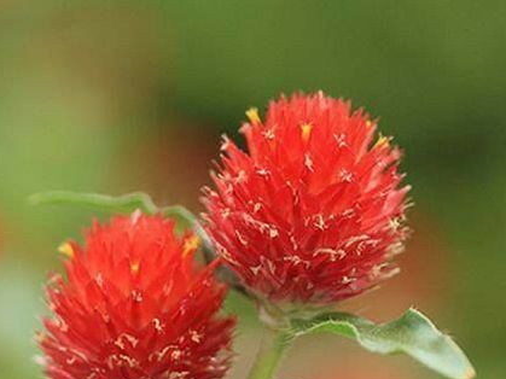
| range to the red flower head @ (x=308, y=203) | 28.2 cm |
| the red flower head @ (x=308, y=203) aperture needed | 2.2 cm |
